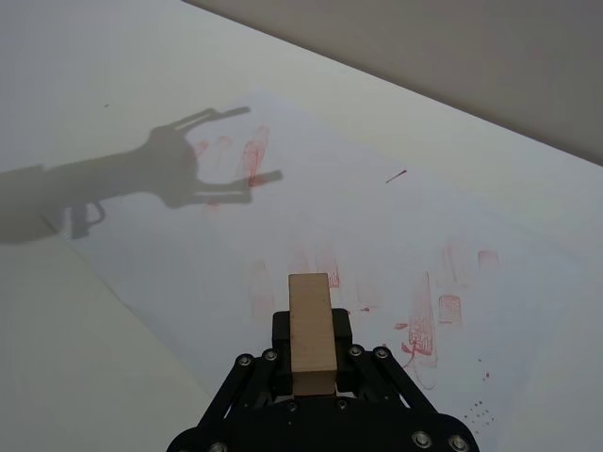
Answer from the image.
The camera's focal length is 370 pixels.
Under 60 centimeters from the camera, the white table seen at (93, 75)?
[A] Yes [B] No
A
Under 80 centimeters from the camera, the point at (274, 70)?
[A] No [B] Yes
B
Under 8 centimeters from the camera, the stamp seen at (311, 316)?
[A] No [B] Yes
A
